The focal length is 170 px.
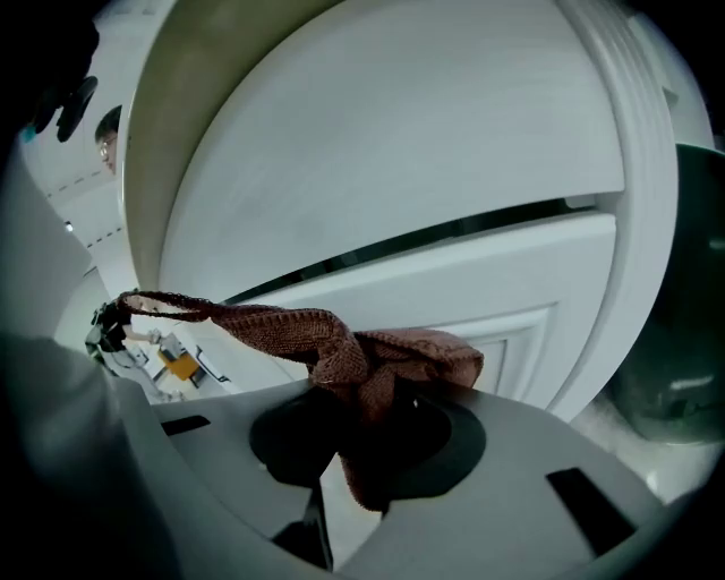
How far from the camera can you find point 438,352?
82 mm

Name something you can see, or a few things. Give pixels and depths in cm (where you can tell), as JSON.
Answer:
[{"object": "sink cabinet", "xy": [429, 170]}, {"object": "cloth", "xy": [397, 350], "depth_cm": 8.8}]

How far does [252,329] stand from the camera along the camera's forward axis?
0.239ft

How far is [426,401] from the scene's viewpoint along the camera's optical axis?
2.68 inches

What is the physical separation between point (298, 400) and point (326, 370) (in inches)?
0.77

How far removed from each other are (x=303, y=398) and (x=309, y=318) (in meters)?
0.04

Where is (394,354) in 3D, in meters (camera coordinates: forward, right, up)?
(0.088, 0.016, -0.036)

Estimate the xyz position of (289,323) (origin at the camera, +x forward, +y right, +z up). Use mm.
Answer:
(82, -39, -18)

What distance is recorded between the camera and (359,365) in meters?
0.08

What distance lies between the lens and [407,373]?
3.40 inches

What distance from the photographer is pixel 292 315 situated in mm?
83

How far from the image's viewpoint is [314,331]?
0.09m

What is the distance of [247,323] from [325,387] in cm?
5.1

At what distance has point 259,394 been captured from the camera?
0.07 meters
